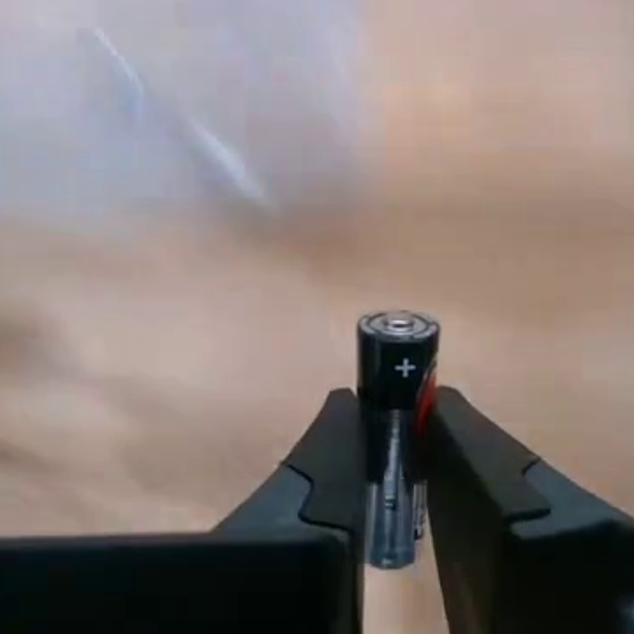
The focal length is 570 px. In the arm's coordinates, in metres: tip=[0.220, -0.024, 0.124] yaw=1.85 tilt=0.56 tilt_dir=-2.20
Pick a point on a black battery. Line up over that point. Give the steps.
Black battery: at (397, 353)
Where the gripper would land: (486, 388)
Gap right in the image ≈ 0.006 m (measured in the arm's xy plane; from this camera angle, the point appears left of the landing spot)
Gap up in the image ≈ 0.012 m
Image right, in the arm's axes = (cos(yaw), sin(yaw)) = (cos(1.85), sin(1.85)) = (-0.276, 0.961)
Image up, in the arm's axes = (-sin(yaw), cos(yaw)) = (-0.961, -0.276)
Move = gap right * image right + gap up * image up = 0.006 * (-0.276, 0.961) + 0.012 * (-0.961, -0.276) = (-0.013, 0.002) m
New position = tip + move = (0.220, -0.024) + (-0.013, 0.002) = (0.207, -0.022) m
Distance to move = sqrt((-0.013)^2 + 0.002^2) = 0.013 m
Lined up before the move (within 0.02 m)? 0.013 < 0.02, so yes
